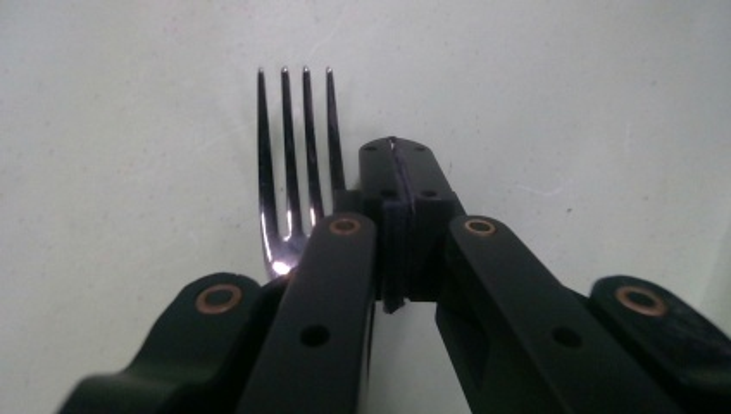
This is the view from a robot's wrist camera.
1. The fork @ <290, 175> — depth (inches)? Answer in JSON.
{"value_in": 4.0}
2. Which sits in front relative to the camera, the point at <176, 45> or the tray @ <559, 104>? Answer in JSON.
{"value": "point at <176, 45>"}
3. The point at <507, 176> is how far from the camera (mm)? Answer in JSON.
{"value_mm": 119}
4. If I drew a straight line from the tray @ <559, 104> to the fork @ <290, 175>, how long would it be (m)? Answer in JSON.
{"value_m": 0.094}
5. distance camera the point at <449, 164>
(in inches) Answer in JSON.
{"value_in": 4.5}
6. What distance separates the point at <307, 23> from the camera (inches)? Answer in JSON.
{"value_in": 4.3}
